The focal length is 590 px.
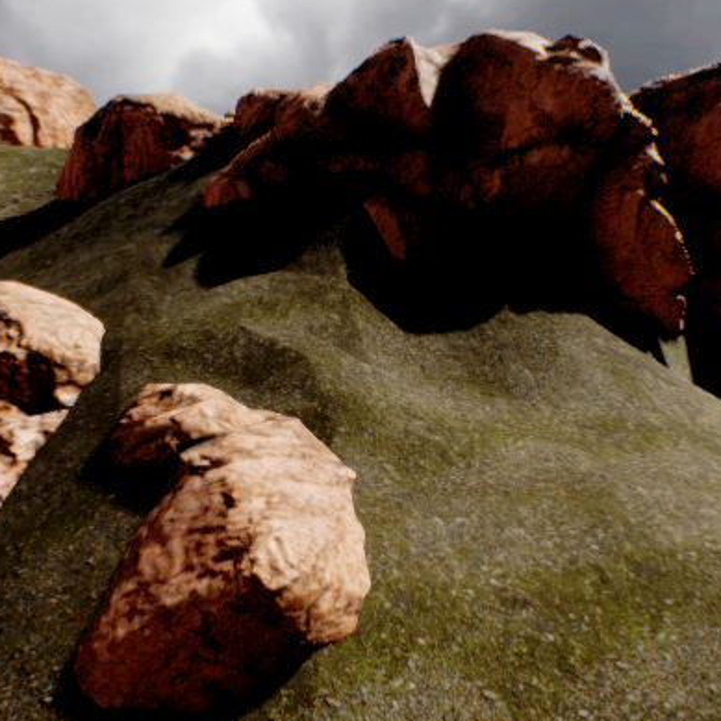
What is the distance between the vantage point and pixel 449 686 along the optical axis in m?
5.22

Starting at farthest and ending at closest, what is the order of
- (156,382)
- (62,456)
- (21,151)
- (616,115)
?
(21,151), (616,115), (156,382), (62,456)

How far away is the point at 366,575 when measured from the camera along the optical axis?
6.02 meters

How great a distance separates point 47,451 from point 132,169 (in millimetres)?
14718

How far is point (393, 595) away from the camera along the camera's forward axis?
19.2 ft

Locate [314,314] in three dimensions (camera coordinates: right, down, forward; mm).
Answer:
(-804, -748, 10562)

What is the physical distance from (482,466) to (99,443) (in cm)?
542

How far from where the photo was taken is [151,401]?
27.6ft

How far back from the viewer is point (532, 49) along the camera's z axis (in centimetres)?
1317

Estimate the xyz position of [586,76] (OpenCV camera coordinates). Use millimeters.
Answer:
(4688, -5764, 12845)

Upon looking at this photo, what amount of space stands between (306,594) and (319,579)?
28 centimetres

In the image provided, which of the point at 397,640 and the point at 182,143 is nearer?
the point at 397,640

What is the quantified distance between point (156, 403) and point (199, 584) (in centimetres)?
355

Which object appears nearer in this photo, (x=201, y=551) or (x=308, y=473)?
(x=201, y=551)

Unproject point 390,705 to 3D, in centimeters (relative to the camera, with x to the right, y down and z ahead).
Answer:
(26, 305, 492)

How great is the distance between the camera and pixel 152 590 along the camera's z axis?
18.8 ft

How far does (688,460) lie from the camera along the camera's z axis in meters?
9.15

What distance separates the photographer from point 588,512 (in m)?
7.36

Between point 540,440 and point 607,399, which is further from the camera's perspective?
point 607,399

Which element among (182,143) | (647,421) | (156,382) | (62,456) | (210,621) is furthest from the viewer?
(182,143)

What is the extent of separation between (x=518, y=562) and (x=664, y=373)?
7173 millimetres

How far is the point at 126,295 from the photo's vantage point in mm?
11971

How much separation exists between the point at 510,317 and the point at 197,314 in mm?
5840
